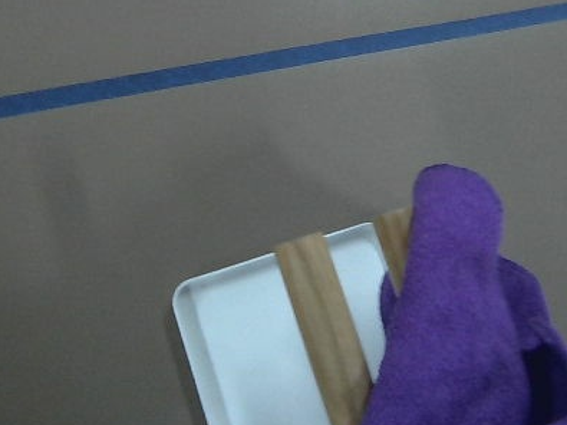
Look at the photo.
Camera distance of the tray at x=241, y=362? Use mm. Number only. 304
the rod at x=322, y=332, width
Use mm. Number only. 17
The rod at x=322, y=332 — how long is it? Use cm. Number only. 6.2
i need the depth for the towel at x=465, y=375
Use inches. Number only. 7.7
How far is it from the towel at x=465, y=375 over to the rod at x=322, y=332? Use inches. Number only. 1.9
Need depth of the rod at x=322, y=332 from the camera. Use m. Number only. 0.219
